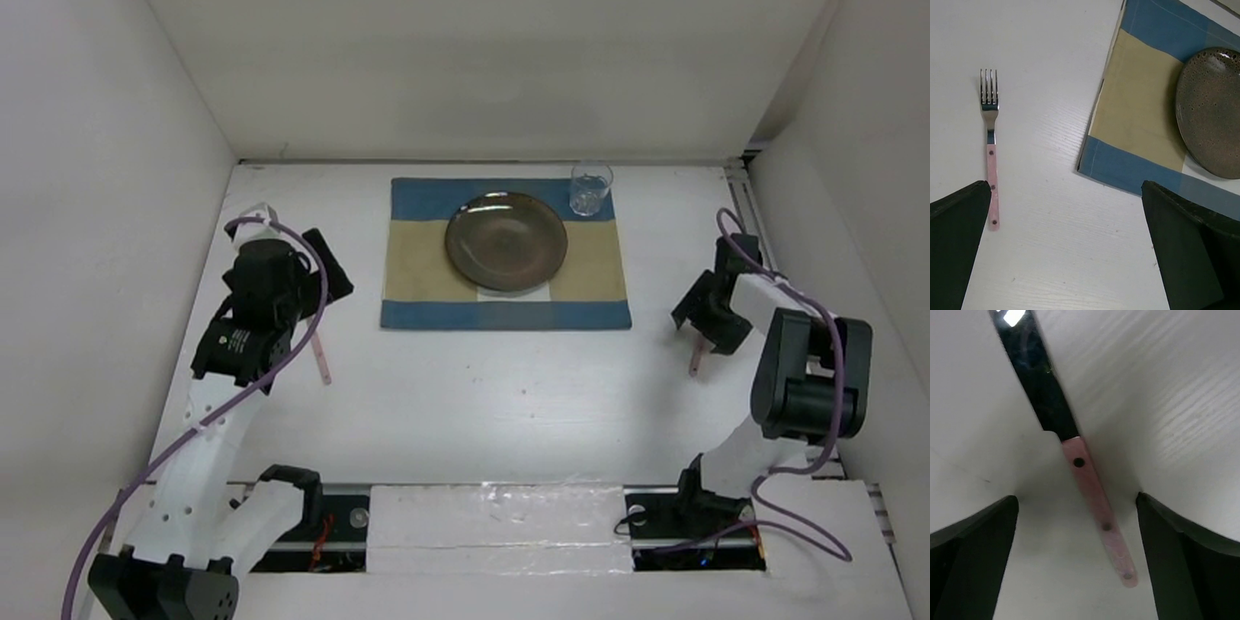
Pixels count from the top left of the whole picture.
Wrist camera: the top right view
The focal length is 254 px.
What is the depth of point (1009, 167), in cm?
35.1
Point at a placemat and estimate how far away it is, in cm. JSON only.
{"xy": [1138, 122], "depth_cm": 41.5}
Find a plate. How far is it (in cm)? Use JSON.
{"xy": [1226, 112], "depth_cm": 46.8}
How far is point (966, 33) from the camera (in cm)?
35.1
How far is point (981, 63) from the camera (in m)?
0.35
